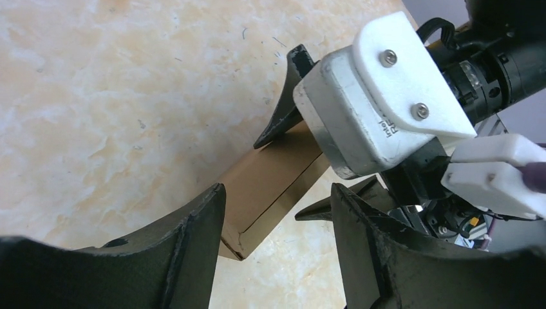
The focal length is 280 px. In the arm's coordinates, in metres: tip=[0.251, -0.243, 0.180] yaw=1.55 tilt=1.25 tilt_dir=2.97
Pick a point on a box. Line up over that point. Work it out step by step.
Box: at (268, 180)
Where the gripper would land: (277, 190)
Error right in the image ≈ 0.016 m (measured parallel to the ground, though from here the point appears left of the landing spot)
Error up in the image ≈ 0.018 m
Image right, in the arm's axes = (cos(yaw), sin(yaw)) = (cos(1.55), sin(1.55)) = (0.021, 1.000)
Image up, in the arm's axes = (-sin(yaw), cos(yaw)) = (-1.000, 0.021)
Move = error right × image right + error up × image up = 0.016 × (0.021, 1.000) + 0.018 × (-1.000, 0.021) = (-0.018, 0.016) m
Goal = tip + move = (0.251, -0.243) + (-0.018, 0.016) = (0.233, -0.227) m
Distance to move = √((-0.018)² + 0.016²) = 0.024 m
Lined up before moving (within 0.02 m)? 0.024 ≥ 0.02, so no
